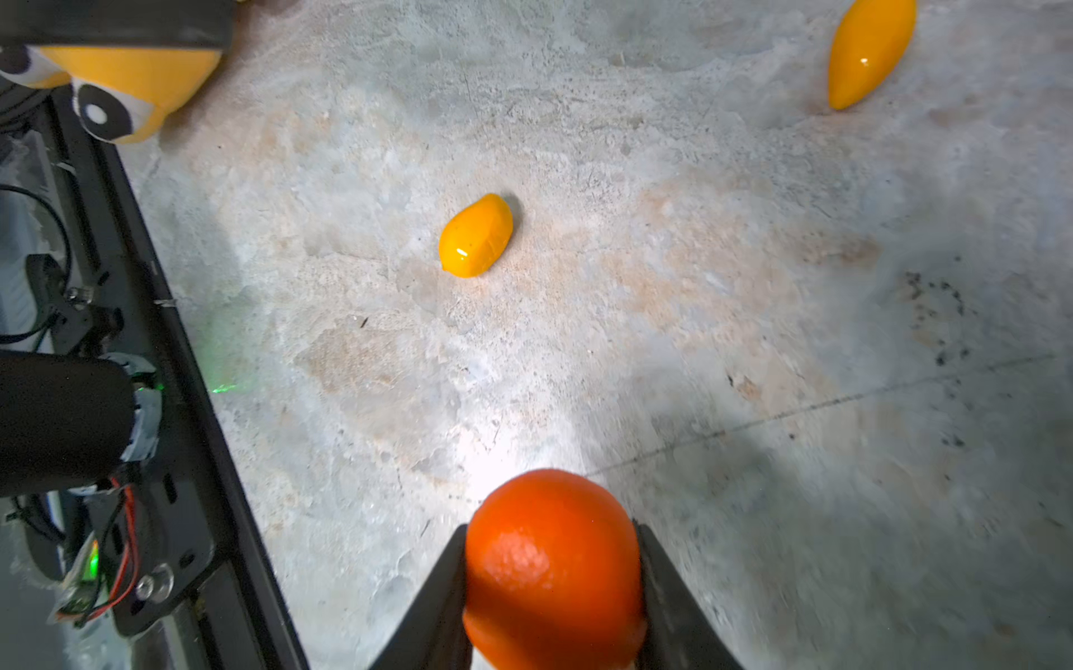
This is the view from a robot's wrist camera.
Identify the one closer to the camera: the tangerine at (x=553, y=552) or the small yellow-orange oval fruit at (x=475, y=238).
The tangerine is closer to the camera.
